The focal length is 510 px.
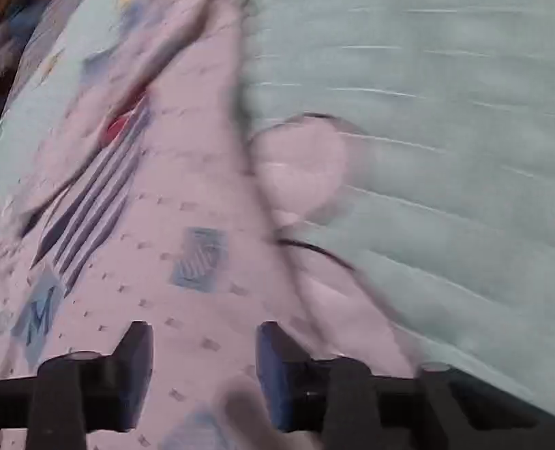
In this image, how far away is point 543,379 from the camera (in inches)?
4.16

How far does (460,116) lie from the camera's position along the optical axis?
15.3cm

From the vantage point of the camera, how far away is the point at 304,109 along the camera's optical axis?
21.5cm

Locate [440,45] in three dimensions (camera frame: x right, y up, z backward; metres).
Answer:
(0.060, 0.064, -0.169)

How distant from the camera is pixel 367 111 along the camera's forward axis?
0.613 ft

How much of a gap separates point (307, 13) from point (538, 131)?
6.04 inches

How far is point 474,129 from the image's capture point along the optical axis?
0.147m

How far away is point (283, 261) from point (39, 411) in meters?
0.125

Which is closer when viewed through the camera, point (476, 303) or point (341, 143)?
point (476, 303)

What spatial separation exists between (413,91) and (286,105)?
7.1 cm

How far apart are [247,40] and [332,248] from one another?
0.519 ft

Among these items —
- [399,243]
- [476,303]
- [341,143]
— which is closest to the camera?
[476,303]

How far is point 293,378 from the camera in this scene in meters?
0.094

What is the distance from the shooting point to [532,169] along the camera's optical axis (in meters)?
0.128

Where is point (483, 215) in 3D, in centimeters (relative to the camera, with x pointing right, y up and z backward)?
(5.9, 0.2, -13.6)

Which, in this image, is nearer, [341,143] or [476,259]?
[476,259]

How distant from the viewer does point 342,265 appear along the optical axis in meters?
0.168

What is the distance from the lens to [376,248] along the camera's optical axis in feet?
0.530

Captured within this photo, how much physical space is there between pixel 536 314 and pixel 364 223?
7.0 centimetres

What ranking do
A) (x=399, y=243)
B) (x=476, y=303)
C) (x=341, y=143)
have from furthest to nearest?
(x=341, y=143) > (x=399, y=243) > (x=476, y=303)

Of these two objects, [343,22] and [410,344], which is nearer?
[410,344]

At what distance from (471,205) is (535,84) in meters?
0.042

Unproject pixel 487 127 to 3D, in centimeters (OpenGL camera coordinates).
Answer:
(6.5, 2.9, -14.4)
